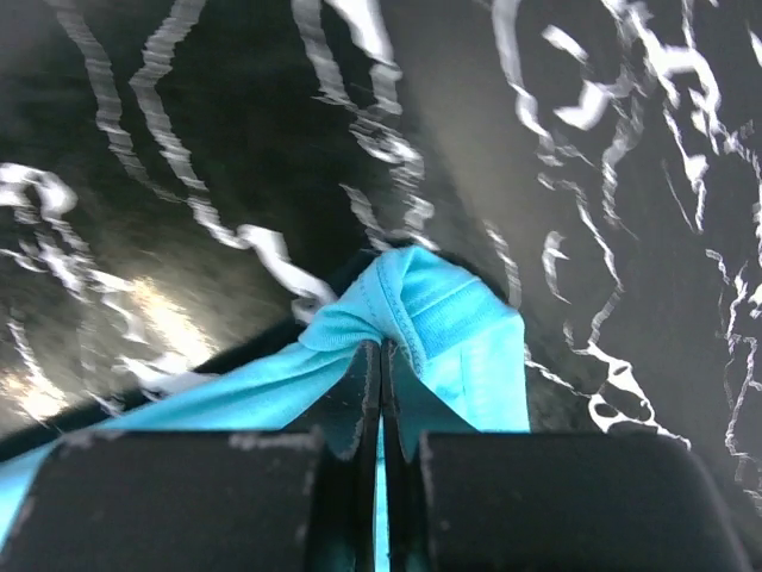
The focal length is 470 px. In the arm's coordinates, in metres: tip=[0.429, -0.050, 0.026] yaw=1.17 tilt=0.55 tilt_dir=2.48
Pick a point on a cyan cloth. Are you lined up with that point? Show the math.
Cyan cloth: pixel (461, 339)
Where the gripper would land: (373, 332)
Offset right in the picture ≈ 0.030 m
Offset up in the picture ≈ -0.001 m
Picture right, in the arm's axes = (cos(yaw), sin(yaw)) = (cos(1.17), sin(1.17)) = (0.390, 0.921)
Picture up, in the arm's axes = (-sin(yaw), cos(yaw)) = (-0.921, 0.390)
Move = offset right · picture right + offset up · picture up = 0.030 · (0.390, 0.921) + (-0.001) · (-0.921, 0.390) = (0.013, 0.027) m
Target = tip + move = (0.429, -0.050) + (0.013, 0.027) = (0.442, -0.023) m
Distance to move = √(0.013² + 0.027²) = 0.030 m
Lined up (within 0.02 m)? 0.030 ≥ 0.02, so no
